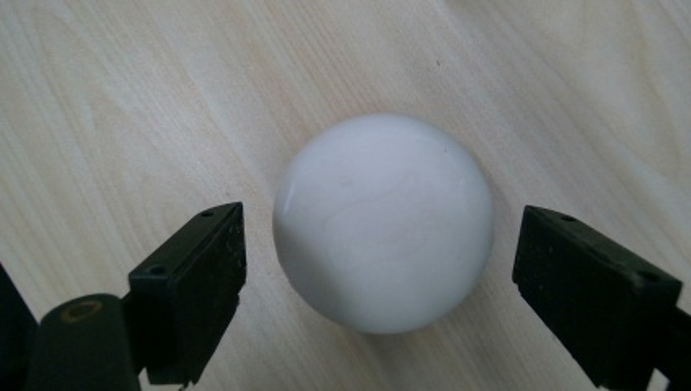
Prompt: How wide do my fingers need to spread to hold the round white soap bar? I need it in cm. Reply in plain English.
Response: I'd estimate 6.1 cm.

